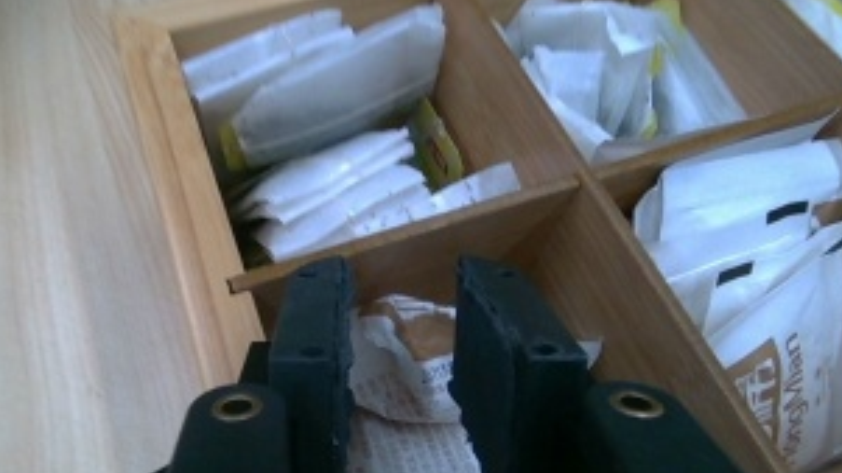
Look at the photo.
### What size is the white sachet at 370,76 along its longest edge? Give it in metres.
0.061 m

